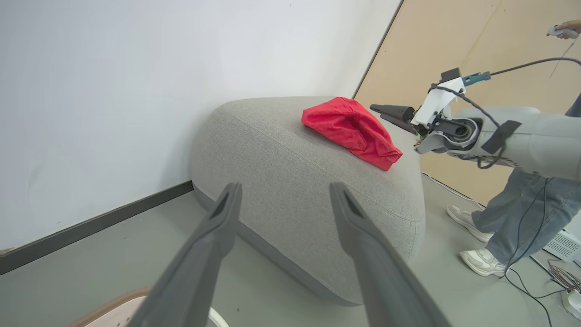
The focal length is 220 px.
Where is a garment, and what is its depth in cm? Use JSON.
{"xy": [352, 130], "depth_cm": 45.2}
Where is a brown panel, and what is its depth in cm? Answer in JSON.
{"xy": [454, 36], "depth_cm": 138.5}
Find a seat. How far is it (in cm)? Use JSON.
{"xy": [294, 172], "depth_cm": 43.8}
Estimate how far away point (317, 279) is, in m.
0.467
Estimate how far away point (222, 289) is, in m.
0.492
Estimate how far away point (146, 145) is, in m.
0.487
